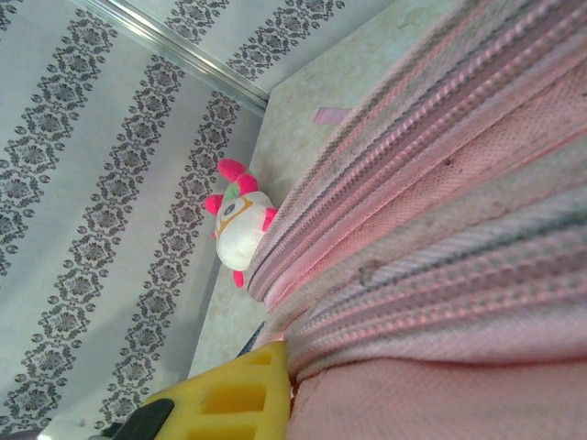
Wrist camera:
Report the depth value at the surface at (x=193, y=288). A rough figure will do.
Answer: about 71 centimeters
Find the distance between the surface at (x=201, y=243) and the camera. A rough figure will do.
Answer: about 73 centimeters
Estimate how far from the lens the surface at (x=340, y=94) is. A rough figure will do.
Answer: about 54 centimeters
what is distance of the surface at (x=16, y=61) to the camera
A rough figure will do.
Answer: about 57 centimeters
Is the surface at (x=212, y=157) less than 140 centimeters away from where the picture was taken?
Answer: yes
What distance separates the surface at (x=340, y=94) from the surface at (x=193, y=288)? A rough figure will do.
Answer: about 45 centimeters
